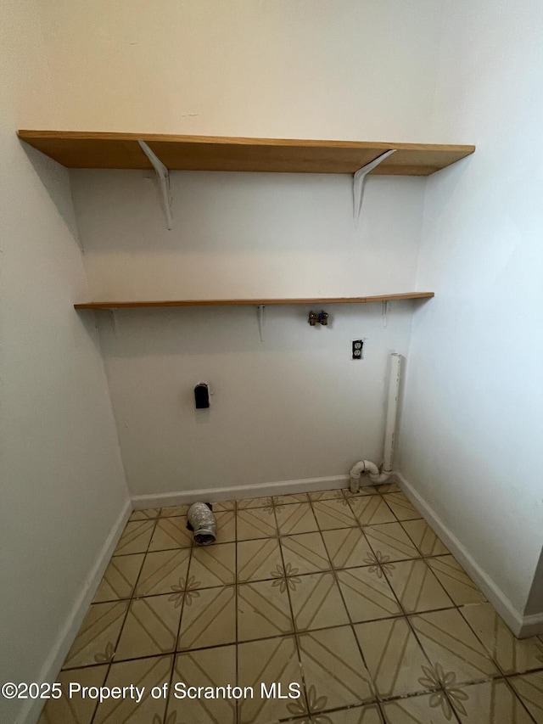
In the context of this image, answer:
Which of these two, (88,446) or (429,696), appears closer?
(429,696)

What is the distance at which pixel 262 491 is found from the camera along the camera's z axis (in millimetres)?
1747

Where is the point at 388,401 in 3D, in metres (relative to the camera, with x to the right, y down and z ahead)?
(0.66, 0.23, 1.67)

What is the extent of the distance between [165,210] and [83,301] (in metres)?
0.53

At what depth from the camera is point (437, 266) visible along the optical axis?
1.38m

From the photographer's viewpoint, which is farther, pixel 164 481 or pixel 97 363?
pixel 164 481

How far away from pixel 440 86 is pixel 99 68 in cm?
139

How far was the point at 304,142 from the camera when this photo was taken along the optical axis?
1007mm

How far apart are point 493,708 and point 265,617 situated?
75cm

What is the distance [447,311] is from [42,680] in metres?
1.99

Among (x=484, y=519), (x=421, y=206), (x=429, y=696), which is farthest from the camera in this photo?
(x=421, y=206)

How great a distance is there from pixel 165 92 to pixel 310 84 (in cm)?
59

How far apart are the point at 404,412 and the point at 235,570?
120 cm

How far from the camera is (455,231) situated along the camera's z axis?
1.25 metres

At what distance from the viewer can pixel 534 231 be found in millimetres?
923

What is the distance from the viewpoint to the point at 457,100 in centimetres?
119

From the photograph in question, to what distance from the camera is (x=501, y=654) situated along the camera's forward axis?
1.02 m

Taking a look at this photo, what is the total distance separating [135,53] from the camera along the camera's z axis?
1125 millimetres

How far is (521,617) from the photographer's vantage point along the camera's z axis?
1.06m

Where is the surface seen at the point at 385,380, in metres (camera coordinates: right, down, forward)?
(0.64, 0.11, 1.67)

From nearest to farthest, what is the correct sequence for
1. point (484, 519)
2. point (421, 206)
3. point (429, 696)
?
point (429, 696)
point (484, 519)
point (421, 206)

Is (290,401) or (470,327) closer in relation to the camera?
(470,327)

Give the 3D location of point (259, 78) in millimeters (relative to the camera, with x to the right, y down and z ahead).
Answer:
(-50, -1157, 1206)
